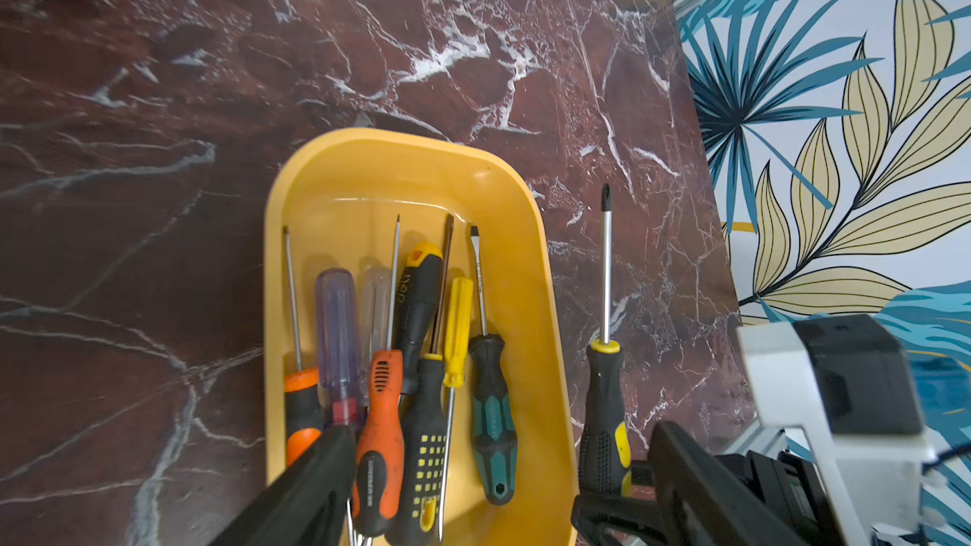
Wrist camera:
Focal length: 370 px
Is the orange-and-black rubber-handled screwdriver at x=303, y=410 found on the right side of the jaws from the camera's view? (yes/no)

No

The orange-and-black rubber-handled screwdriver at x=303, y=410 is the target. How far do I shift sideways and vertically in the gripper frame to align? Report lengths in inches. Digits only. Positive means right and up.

[-3.9, -2.8]

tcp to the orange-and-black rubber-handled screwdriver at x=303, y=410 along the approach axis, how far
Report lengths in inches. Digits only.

2.5

